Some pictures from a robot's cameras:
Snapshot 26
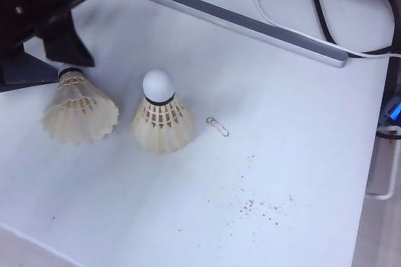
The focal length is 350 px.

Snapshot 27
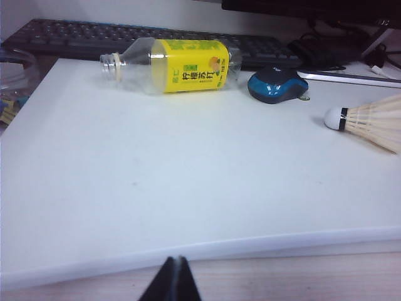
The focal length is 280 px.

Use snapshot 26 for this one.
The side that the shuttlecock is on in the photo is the left.
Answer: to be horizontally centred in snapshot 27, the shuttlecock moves left.
